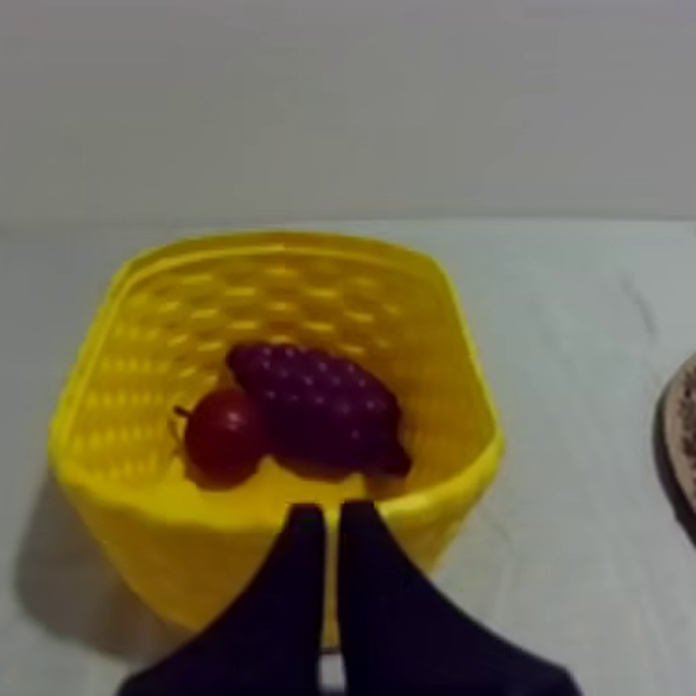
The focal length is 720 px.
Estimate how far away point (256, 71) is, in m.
0.639
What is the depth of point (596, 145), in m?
0.673
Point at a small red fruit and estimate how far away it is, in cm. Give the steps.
Pixel: (223, 430)
Edges: (209, 394), (239, 484)
Size in pixels = sqrt((239 - 209)^2 + (484 - 394)^2) = 95 px
True size: about 5.3 cm
Distance from the camera = focal length * true size / size in pixels = 720 * 5.3 / 95 = 40.2 cm
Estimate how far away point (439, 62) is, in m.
0.632
